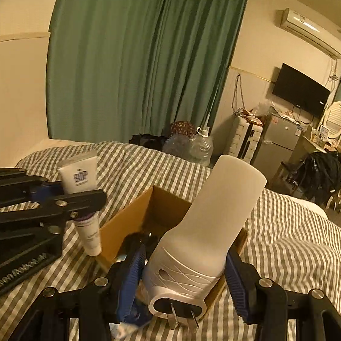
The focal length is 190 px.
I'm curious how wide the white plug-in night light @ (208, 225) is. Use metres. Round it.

I'd say 0.03m.

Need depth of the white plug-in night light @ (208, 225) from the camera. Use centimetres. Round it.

The white plug-in night light @ (208, 225) sits about 10cm away.

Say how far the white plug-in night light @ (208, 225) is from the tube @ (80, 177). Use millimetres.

Approximately 100mm.

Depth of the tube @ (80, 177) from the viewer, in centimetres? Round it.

The camera is 12cm from the tube @ (80, 177).

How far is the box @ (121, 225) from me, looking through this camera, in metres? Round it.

About 0.34m.

